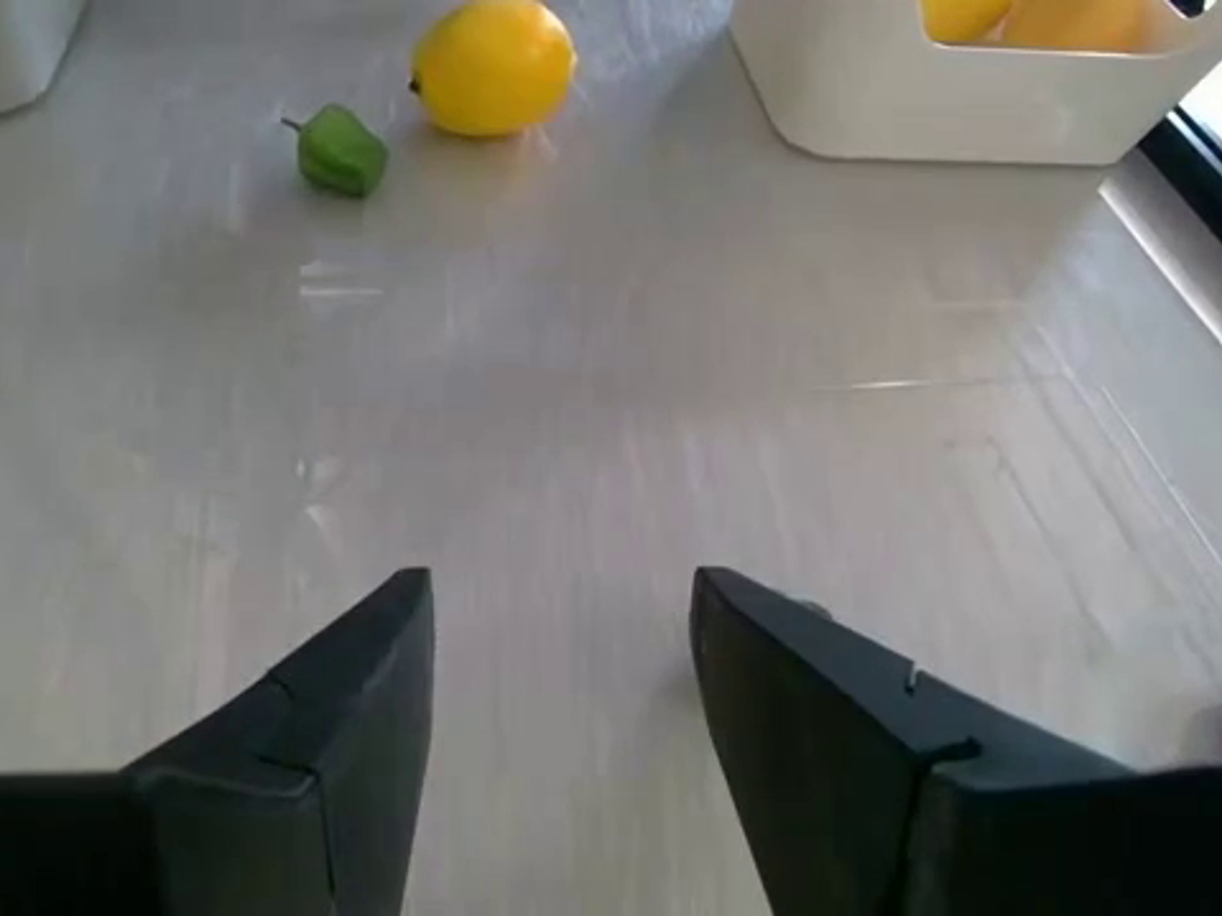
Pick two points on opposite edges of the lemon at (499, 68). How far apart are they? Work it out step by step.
True span ≈ 6.5 cm
Edge pixels: (414, 68), (575, 68)
Apparent span = 575 - 414 = 161 px
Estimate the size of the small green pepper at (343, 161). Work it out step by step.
True span ≈ 3.3 cm
Edge pixels: (325, 109), (356, 196)
Apparent span = √((356 - 325)² + (196 - 109)²) = 92 px
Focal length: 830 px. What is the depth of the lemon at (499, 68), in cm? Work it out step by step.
Depth = focal length · true span / apparent span = 830 · 6.5 / 161 = 33.5 cm
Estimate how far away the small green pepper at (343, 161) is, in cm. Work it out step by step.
Depth = focal length · true span / apparent span = 830 · 3.3 / 92 = 29.8 cm
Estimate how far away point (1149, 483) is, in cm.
28.9
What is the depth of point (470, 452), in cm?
26.5
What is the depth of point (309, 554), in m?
0.24
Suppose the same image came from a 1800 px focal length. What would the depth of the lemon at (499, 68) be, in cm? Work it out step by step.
Depth = focal length · true span / apparent span = 1800 · 6.5 / 161 = 72.7 cm
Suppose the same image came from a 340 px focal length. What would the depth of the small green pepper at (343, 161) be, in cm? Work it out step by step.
Depth = focal length · true span / apparent span = 340 · 3.3 / 92 = 12.2 cm
